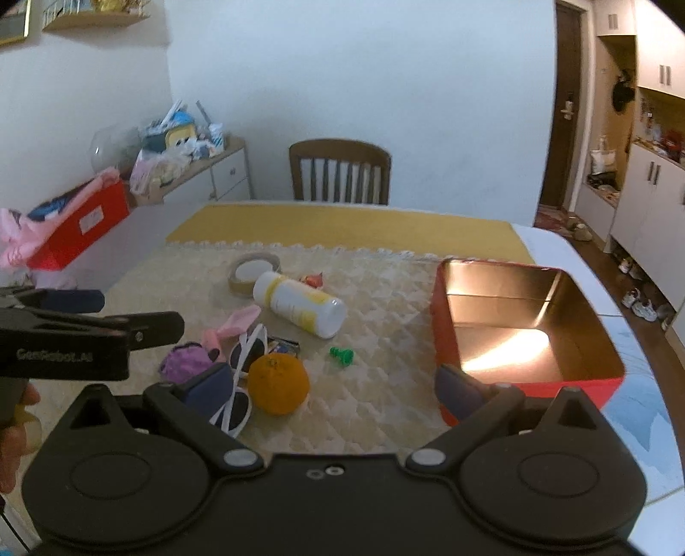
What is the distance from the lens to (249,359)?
28.6 centimetres

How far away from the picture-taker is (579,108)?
6.061 ft

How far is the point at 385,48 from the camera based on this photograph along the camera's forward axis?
2.985 feet

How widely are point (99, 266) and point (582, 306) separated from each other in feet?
2.593

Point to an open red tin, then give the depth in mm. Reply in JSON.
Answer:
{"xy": [514, 329], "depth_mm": 342}

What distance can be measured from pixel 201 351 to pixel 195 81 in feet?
4.358

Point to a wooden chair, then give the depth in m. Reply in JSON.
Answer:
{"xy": [341, 171], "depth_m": 1.204}

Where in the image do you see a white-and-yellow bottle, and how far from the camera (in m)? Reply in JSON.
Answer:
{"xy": [300, 305], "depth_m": 0.330}

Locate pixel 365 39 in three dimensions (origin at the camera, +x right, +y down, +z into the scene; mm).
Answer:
(110, -936, 897)

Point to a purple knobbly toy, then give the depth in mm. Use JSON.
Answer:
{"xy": [186, 362], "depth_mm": 263}

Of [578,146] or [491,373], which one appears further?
[578,146]

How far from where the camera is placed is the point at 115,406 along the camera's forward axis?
66 mm

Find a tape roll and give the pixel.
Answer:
(253, 272)

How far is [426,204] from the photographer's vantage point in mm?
1267

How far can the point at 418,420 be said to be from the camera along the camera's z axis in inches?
10.18

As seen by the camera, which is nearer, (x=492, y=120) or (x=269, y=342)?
(x=269, y=342)

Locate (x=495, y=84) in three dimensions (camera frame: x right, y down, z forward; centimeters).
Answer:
(60.6, -79.0, 90.7)

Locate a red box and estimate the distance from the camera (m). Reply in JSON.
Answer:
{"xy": [81, 231], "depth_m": 0.552}

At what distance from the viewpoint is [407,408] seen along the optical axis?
270 mm

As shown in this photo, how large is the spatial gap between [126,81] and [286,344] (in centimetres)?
119.8

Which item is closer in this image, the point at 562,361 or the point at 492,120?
the point at 562,361

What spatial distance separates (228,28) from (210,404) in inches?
56.06

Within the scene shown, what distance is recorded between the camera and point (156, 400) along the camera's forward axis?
0.073 m
